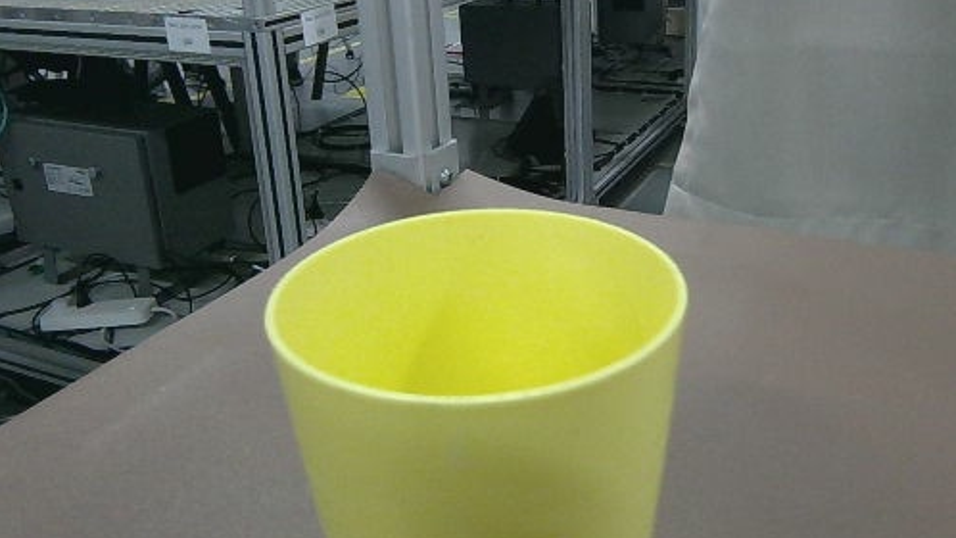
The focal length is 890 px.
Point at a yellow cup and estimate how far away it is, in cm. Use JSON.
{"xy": [478, 360], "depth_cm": 21.2}
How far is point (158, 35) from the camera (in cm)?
133.5
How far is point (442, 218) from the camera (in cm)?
20.5
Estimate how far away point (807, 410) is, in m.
0.282
